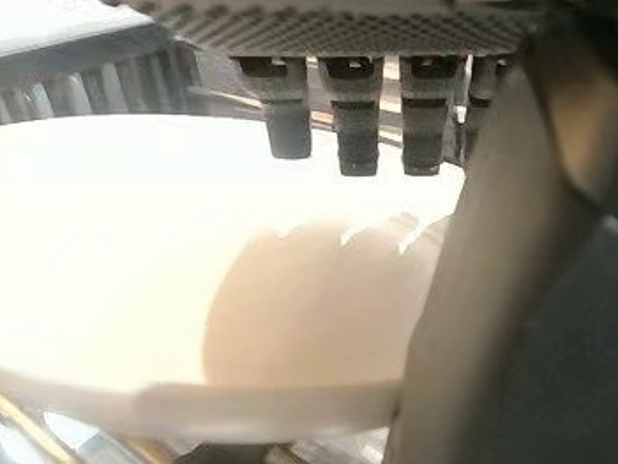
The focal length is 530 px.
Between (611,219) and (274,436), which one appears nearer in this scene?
(611,219)

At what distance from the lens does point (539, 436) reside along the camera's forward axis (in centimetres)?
5.9

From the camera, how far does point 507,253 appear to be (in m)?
0.057

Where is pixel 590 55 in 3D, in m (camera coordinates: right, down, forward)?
(0.028, -0.018, 0.049)

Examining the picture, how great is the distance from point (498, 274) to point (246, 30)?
49 millimetres

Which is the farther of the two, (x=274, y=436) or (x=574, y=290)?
(x=274, y=436)

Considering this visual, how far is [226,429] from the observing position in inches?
3.87

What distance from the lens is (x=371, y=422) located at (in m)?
0.097

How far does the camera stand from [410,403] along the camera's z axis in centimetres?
7.7

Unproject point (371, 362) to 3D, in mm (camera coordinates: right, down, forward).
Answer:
(12, 24, 100)

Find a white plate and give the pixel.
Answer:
(87, 254)

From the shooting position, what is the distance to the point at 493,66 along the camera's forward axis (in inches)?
3.58

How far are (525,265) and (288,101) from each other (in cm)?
9.1

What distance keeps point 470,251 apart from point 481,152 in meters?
0.013

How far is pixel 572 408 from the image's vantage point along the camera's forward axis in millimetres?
57

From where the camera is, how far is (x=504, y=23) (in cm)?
6.3
